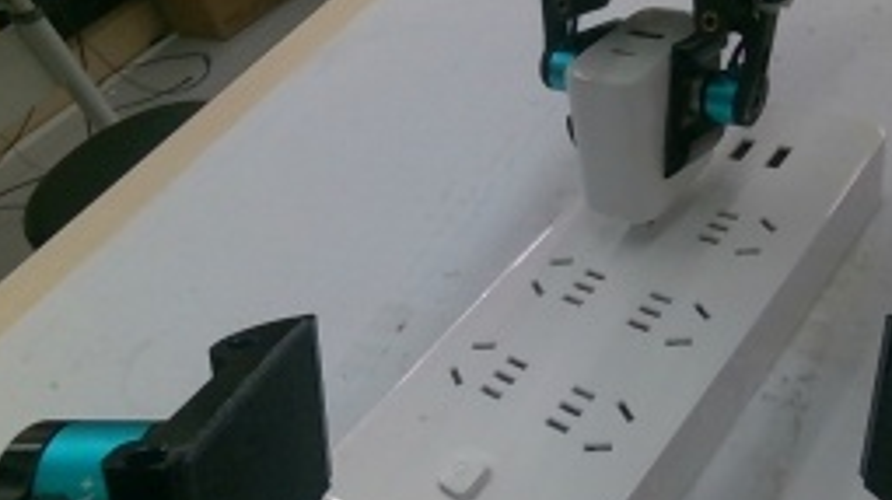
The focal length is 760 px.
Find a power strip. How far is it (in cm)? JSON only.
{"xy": [519, 466], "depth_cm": 20.8}
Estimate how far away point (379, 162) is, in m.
0.387
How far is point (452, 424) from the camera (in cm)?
22.4
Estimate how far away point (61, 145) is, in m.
2.135
